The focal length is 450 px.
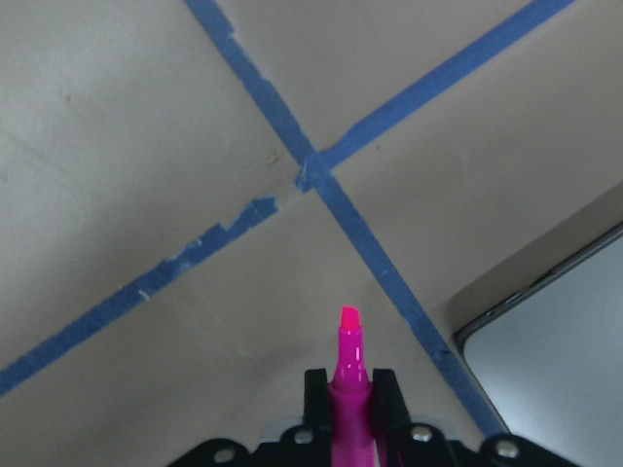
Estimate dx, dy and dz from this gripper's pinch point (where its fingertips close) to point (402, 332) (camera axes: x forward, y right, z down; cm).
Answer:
(4.8, 2.8, -1.3)

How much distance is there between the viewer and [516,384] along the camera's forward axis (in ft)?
0.69

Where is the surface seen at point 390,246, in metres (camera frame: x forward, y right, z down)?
(0.201, 0.034, 0.005)

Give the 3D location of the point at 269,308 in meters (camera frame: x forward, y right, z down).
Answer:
(0.202, -0.020, 0.033)

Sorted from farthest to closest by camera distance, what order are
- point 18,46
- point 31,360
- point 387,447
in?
point 31,360 → point 18,46 → point 387,447

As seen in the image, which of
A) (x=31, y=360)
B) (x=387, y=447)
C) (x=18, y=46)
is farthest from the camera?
(x=31, y=360)

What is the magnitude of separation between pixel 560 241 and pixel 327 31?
0.456 ft

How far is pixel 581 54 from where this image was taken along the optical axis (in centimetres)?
19.2

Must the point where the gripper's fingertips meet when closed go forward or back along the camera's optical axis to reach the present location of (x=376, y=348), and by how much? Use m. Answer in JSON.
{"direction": "forward", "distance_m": 0.049}

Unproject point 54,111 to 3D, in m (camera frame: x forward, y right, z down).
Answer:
(0.181, -0.104, -0.050)

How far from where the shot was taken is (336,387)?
14.3 cm

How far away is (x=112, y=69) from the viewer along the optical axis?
0.589 feet

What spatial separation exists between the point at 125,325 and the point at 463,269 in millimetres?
153

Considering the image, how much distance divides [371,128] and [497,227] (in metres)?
0.07

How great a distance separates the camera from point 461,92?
19.1 cm

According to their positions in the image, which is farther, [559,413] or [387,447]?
[559,413]

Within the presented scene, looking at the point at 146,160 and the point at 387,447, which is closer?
the point at 387,447

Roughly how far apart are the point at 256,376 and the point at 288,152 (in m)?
0.10

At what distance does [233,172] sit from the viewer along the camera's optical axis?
7.49 inches

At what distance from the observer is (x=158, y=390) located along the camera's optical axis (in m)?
0.20

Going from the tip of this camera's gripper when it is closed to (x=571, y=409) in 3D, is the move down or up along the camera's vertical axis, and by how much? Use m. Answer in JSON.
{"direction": "down", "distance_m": 0.026}

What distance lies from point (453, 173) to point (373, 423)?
0.12 m

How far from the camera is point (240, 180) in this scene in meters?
0.19

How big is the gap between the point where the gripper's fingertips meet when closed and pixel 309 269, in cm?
6.0

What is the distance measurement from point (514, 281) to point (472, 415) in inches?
2.70

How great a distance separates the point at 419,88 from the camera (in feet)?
0.62

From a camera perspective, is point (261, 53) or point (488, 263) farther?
point (488, 263)
